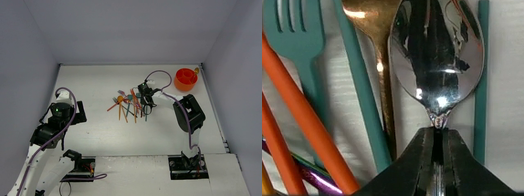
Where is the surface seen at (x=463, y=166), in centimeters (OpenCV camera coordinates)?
(2.0, 1.9, 9.9)

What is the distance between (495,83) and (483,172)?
0.191ft

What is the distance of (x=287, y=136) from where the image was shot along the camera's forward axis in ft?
0.544

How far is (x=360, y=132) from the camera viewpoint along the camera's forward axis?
0.521ft

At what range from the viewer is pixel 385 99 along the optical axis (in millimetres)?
147

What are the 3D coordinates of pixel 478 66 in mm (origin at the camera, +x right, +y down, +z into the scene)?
(31, -11, 126)

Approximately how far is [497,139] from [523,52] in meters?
0.038

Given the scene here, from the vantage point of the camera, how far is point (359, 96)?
149 millimetres

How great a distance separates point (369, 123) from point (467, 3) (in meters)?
0.062

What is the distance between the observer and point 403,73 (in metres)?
0.130

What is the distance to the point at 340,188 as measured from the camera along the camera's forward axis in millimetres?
151

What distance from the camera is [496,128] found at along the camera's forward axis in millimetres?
147

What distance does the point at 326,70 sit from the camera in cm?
15.4

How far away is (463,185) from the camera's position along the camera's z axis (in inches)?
3.35

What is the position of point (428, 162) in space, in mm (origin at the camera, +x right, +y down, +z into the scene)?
(11, 20, 110)

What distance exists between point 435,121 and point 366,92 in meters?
0.031

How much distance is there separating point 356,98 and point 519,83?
6.8 cm

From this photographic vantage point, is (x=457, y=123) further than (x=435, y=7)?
Yes

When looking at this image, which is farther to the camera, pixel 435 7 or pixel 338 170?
pixel 338 170
